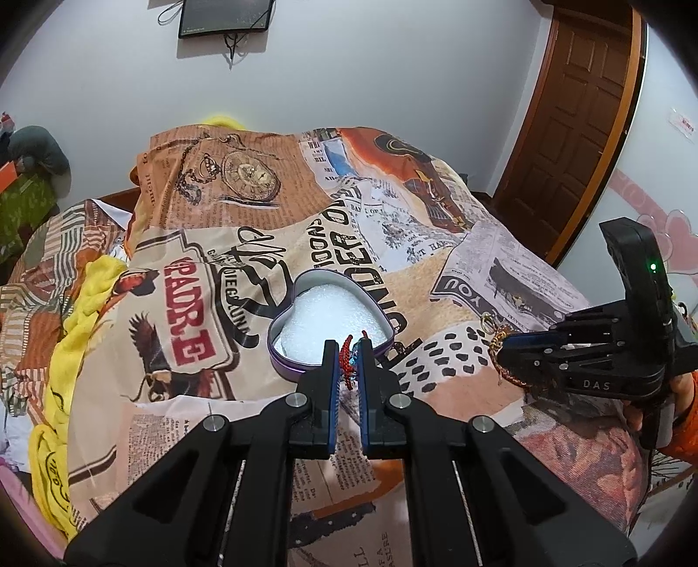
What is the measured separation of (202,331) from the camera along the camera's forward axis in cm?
20.6

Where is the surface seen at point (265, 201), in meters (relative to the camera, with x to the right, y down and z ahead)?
(-0.160, -0.150, 0.472)

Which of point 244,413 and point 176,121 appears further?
point 176,121

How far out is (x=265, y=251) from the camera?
1.102ft

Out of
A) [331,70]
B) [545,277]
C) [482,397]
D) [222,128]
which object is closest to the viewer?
[482,397]

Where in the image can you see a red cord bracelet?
[347,359]

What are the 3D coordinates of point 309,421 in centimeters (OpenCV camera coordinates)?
(-1.2, 4.3, 7.2)

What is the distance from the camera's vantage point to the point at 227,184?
0.43 meters

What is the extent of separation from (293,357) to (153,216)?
0.34 metres

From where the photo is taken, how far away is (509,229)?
6.097 ft

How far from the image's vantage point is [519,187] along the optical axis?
5.561ft

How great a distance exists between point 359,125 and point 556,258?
1247mm

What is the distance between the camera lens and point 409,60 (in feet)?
3.52

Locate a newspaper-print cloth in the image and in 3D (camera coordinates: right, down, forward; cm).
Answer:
[209,227], at (-22.7, -8.6, 38.5)

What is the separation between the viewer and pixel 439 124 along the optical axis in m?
1.45

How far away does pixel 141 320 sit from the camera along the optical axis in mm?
184

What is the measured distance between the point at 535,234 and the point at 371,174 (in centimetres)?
167.5

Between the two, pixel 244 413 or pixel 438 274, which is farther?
pixel 438 274

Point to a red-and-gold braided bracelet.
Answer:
[497,349]

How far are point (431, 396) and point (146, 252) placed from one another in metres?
0.42

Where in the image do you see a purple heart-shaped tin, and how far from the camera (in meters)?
[330,319], 0.227 meters
